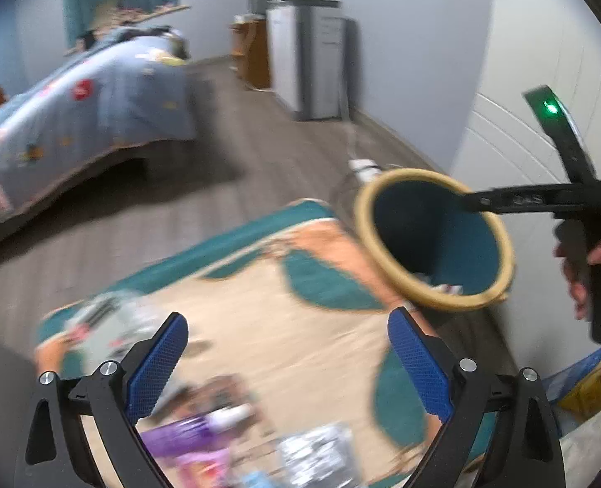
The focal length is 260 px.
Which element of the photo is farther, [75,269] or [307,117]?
[307,117]

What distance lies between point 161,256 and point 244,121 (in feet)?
2.701

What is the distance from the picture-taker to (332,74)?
97.6 cm

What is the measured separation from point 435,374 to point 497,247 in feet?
1.224

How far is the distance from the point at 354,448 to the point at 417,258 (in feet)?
1.428

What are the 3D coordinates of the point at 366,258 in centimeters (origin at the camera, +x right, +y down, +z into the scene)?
(8.4, 1.9, 31.9)

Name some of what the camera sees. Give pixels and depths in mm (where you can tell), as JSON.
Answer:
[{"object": "purple wrapper", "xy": [189, 442], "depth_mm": 166}, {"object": "silver-and-black packet", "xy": [322, 457], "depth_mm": 174}, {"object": "waste bin", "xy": [376, 238]}, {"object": "pale box", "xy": [109, 321], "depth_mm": 198}, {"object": "patterned rug", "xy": [272, 324], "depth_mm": 272}]

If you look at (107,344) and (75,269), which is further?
(75,269)

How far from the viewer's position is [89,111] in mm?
514

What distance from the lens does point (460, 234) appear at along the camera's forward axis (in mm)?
418

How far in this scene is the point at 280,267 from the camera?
310 mm

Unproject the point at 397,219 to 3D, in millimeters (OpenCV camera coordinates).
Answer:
(184, -46, 458)

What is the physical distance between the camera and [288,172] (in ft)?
2.779

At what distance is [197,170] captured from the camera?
0.864 meters

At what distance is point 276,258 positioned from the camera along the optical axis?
31.6 cm

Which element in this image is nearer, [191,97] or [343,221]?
[343,221]

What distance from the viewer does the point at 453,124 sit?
621mm

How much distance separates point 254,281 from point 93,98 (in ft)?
2.610
